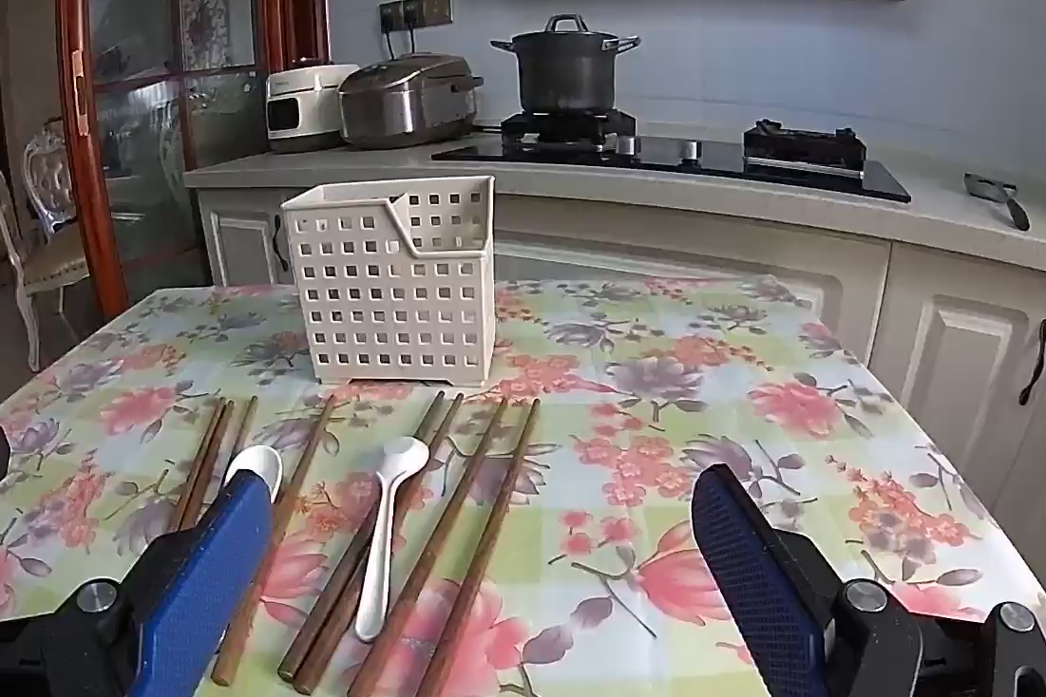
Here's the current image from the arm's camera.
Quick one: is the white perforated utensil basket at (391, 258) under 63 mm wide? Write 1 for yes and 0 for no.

0

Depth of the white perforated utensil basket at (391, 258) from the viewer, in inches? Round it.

16 in

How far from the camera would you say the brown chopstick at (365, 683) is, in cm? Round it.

21 cm

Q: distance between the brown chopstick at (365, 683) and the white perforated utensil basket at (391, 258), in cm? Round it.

28 cm

